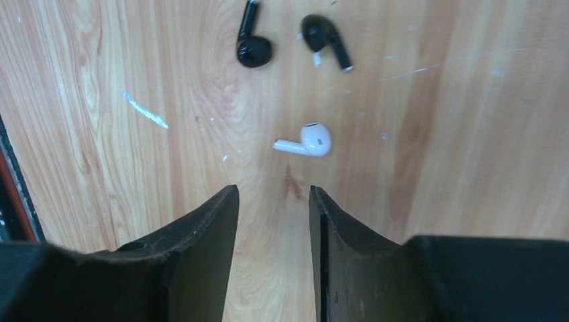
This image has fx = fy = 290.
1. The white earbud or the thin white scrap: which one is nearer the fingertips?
white earbud
